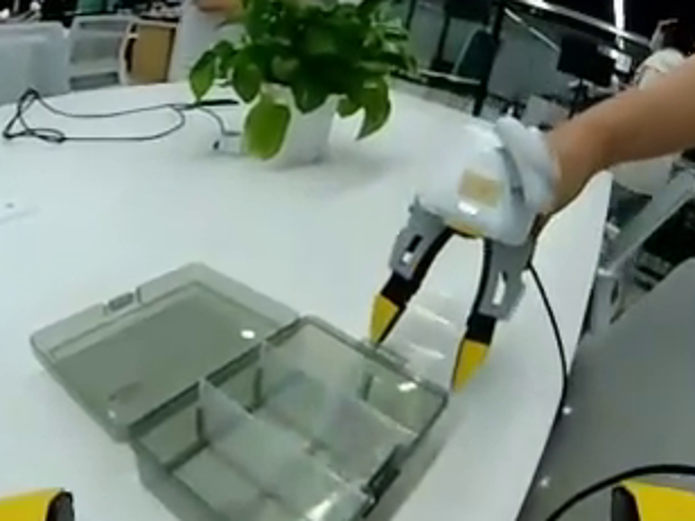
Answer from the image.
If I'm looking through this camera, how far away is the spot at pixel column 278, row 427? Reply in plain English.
From where the picture was taken, the spot at pixel column 278, row 427 is about 29.3 cm away.

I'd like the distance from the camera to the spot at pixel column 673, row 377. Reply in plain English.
In this image, the depth of the spot at pixel column 673, row 377 is roughly 27.4 cm.

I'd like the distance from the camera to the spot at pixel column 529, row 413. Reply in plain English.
The spot at pixel column 529, row 413 lies at roughly 35.3 cm from the camera.

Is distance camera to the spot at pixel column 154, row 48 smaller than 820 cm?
Yes

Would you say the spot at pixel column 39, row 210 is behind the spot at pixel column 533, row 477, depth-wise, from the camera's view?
Yes

